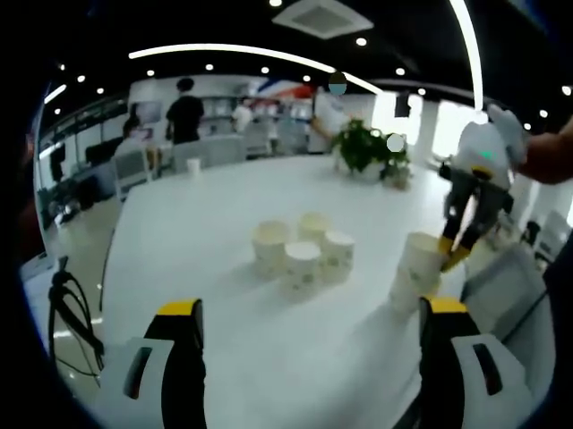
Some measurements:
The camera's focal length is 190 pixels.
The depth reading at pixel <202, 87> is 327.6 centimeters.
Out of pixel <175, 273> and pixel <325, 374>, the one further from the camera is pixel <175, 273>.
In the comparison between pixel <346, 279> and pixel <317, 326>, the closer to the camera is pixel <317, 326>.
